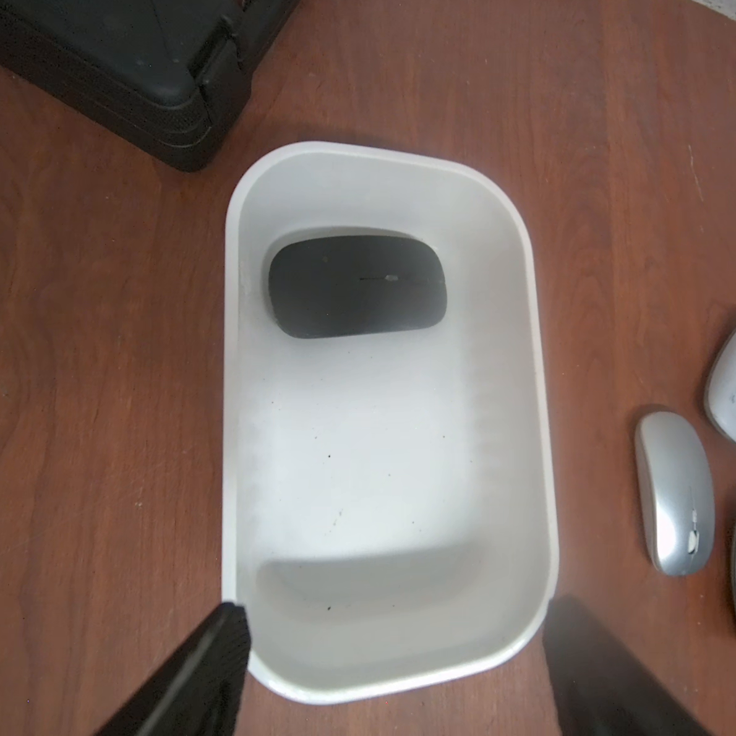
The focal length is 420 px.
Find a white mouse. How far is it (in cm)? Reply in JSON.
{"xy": [671, 456], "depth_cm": 30.6}
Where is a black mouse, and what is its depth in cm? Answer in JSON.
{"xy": [350, 286], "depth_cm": 24.3}
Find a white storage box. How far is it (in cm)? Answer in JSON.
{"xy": [391, 559], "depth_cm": 25.3}
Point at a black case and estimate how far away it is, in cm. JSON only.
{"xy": [148, 59], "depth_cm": 19.2}
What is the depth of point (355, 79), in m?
0.29
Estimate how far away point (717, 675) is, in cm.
31.6
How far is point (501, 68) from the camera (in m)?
0.34
